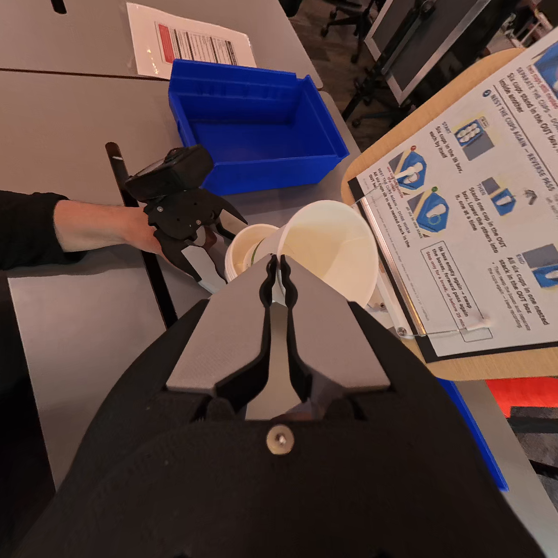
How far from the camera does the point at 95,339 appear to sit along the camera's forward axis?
323mm

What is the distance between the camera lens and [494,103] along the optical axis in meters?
0.251

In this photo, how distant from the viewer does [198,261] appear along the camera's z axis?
0.911ft

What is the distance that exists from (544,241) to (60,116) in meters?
0.702

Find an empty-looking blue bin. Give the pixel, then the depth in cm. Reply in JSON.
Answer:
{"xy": [256, 130], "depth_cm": 54.5}

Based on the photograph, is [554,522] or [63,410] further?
[554,522]

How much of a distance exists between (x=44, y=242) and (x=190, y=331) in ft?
1.135

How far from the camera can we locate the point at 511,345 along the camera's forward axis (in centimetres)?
26.0

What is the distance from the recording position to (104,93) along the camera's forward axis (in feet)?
1.444

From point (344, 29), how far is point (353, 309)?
3.583 meters

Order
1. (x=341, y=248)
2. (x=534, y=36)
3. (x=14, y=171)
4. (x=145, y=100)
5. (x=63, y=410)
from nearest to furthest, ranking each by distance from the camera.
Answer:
1. (x=341, y=248)
2. (x=63, y=410)
3. (x=14, y=171)
4. (x=145, y=100)
5. (x=534, y=36)

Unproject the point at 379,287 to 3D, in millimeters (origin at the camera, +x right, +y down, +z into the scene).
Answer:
(143, 12, 334)

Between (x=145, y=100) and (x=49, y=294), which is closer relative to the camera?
(x=49, y=294)

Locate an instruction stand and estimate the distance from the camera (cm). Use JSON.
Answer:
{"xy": [452, 241], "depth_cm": 28.6}

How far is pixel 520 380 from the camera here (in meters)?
1.411

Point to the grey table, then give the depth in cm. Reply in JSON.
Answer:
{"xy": [84, 121], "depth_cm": 41.2}

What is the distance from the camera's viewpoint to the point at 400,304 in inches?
13.01

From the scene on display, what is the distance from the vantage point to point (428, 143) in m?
0.296

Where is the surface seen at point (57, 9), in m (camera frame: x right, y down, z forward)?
(-0.435, -0.528, 0.459)
